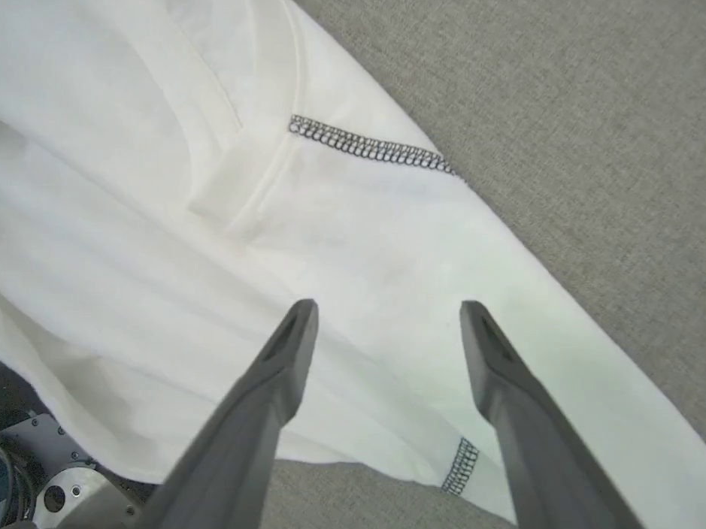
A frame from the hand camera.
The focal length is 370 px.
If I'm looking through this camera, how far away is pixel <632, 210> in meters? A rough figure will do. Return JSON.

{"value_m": 0.13}

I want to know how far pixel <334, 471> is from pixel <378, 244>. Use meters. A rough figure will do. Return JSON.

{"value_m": 0.09}

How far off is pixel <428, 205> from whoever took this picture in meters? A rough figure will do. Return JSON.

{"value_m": 0.13}

